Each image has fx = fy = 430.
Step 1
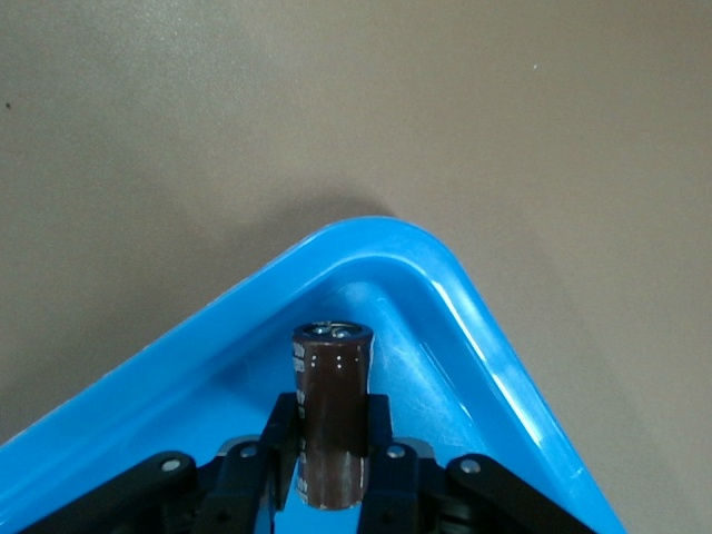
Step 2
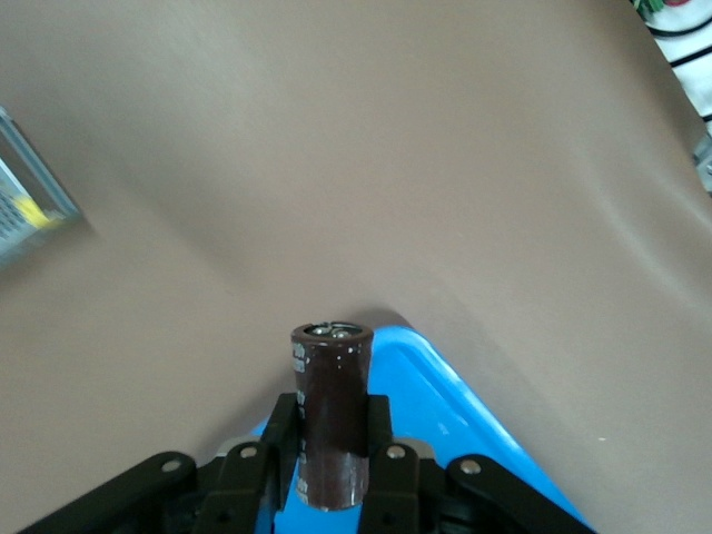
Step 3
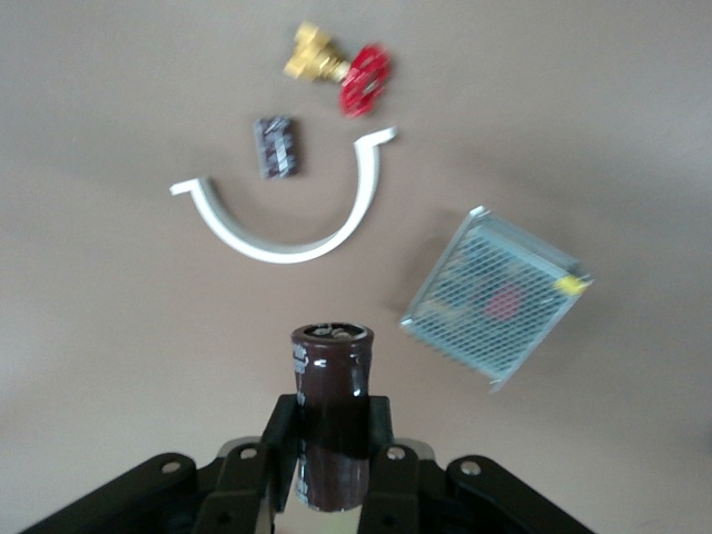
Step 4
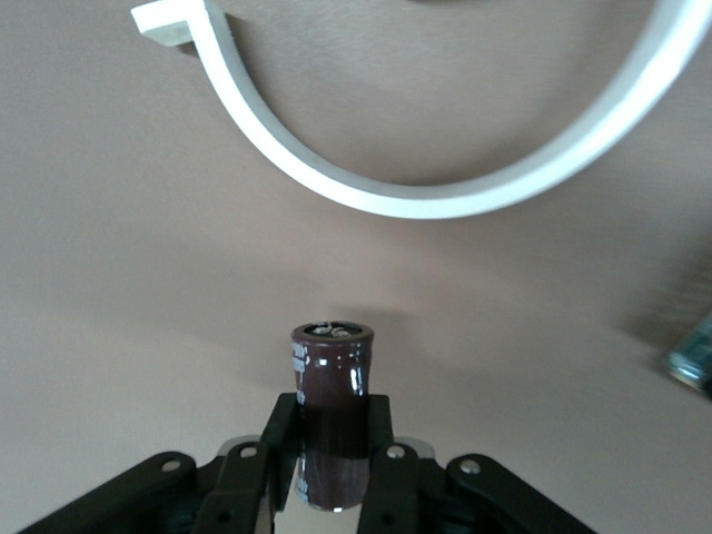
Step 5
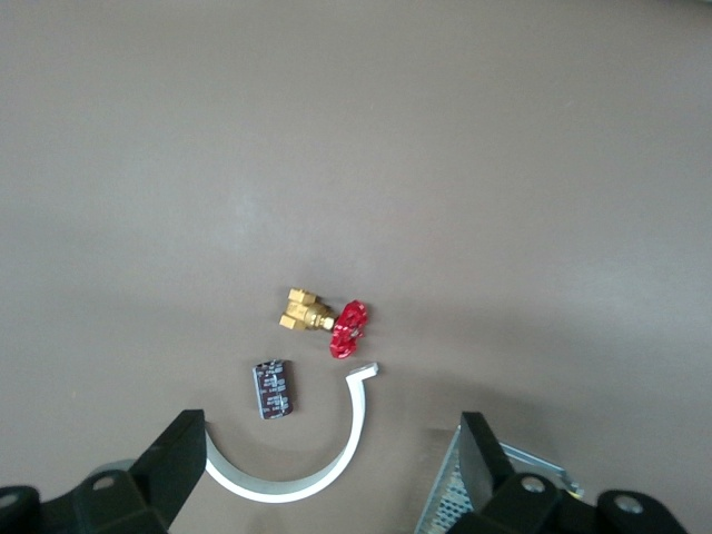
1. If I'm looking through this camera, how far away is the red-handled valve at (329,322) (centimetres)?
Around 37.3 cm.
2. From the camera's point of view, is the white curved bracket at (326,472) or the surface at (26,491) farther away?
The white curved bracket at (326,472).
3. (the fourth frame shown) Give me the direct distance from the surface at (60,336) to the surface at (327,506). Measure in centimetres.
Around 17.8 cm.
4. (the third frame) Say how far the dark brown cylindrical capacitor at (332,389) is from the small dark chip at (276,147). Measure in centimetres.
Around 25.3 cm.
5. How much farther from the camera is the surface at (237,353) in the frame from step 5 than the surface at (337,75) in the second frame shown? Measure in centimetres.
7.3 cm.
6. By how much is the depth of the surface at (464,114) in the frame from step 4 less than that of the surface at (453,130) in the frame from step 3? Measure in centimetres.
18.1 cm.
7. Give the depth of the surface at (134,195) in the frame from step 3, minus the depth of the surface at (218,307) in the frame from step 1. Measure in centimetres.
28.2 cm.
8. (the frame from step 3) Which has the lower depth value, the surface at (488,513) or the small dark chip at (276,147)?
The surface at (488,513).
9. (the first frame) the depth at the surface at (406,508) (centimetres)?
Around 8.8 cm.
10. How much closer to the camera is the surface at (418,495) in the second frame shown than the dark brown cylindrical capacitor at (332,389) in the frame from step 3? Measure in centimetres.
4.0 cm.
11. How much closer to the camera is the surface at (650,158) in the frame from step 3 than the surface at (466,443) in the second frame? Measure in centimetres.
5.7 cm.
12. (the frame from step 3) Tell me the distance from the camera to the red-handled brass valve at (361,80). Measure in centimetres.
Around 29.8 cm.
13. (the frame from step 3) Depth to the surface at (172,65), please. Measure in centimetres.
Around 35.8 cm.
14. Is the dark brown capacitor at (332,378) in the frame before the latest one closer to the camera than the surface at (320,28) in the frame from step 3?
Yes.
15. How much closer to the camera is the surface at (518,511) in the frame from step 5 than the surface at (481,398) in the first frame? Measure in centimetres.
6.9 cm.
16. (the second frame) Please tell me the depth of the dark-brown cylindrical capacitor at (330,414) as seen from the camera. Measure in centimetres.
Around 14.4 cm.
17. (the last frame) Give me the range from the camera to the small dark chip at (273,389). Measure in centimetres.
Around 37.8 cm.
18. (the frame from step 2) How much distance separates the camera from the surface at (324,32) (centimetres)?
Around 32.9 cm.
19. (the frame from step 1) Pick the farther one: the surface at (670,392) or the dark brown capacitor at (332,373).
The surface at (670,392).
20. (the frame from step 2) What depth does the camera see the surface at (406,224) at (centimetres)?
Around 35.3 cm.
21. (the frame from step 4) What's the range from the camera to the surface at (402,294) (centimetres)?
Around 19.0 cm.
